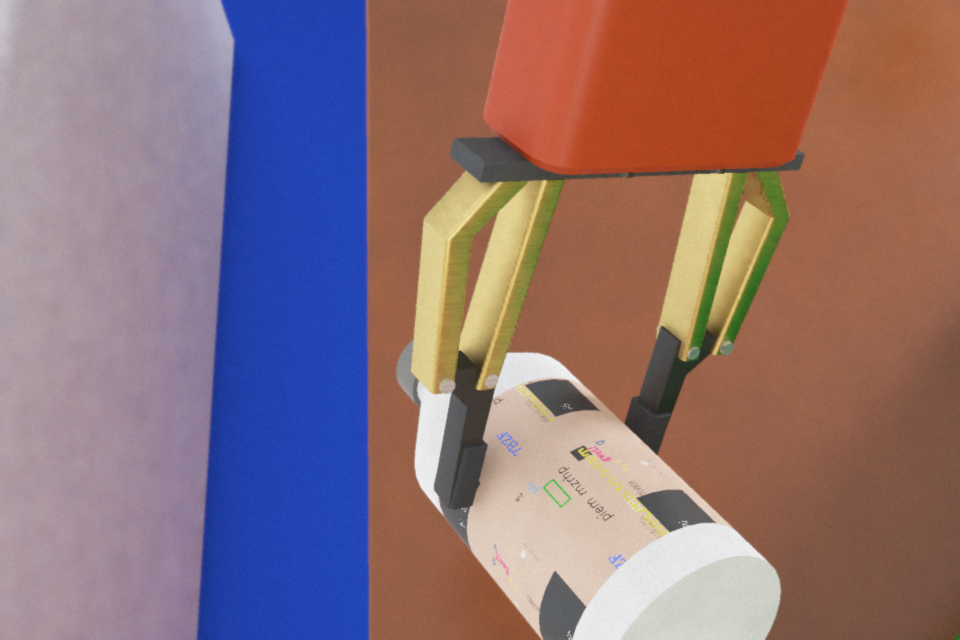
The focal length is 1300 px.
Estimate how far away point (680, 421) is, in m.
0.600
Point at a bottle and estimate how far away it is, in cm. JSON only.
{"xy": [592, 519], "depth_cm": 37.8}
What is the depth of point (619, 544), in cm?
37.0
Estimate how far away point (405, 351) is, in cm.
47.8
